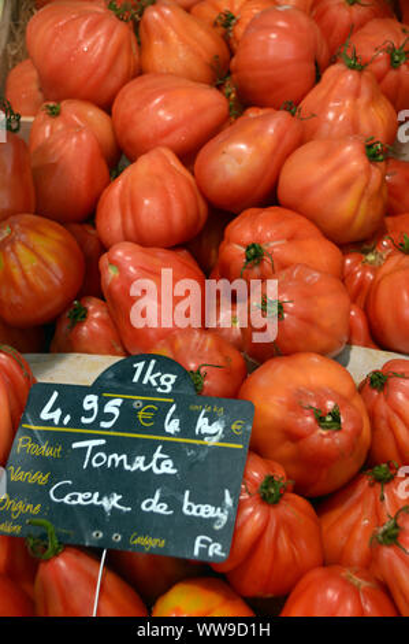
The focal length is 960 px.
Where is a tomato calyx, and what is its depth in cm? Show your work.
Location: (41, 544)
Edge pixels: (36, 519), (49, 558)
Span in the image = sqrt((49 - 36)^2 + (558 - 519)^2) = 41 px
Real span: about 2.7 cm
Distance = focal length * real span / span in the image = 960 * 2.7 / 41 = 63.2 cm
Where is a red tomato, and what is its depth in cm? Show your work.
Location: (271, 535)
Edge pixels: (268, 596), (272, 462)
Span in the image = sqrt((272 - 268)^2 + (596 - 462)^2) = 134 px
Real span: about 9.0 cm
Distance = focal length * real span / span in the image = 960 * 9.0 / 134 = 64.5 cm
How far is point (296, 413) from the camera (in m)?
0.676
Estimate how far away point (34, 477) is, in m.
0.672
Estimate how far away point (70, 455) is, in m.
0.674
